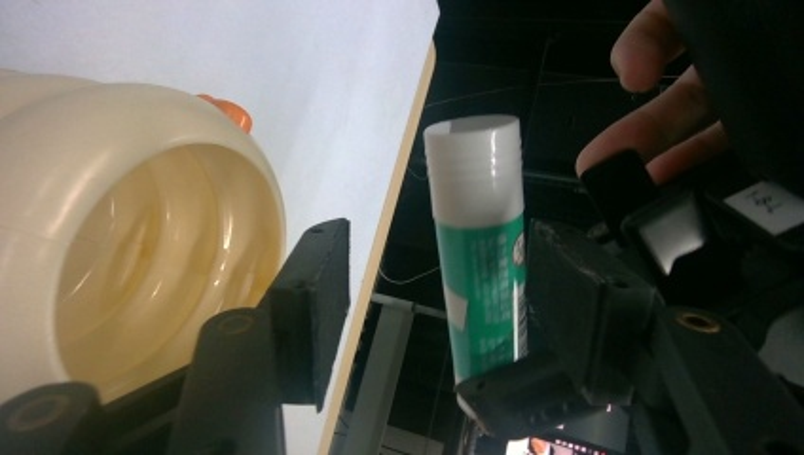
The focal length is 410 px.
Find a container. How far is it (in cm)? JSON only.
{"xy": [143, 213], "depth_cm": 18.7}
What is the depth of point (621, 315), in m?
0.07
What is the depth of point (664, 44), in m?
0.14
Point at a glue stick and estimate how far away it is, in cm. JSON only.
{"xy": [473, 145], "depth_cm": 11.5}
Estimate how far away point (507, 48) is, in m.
1.46
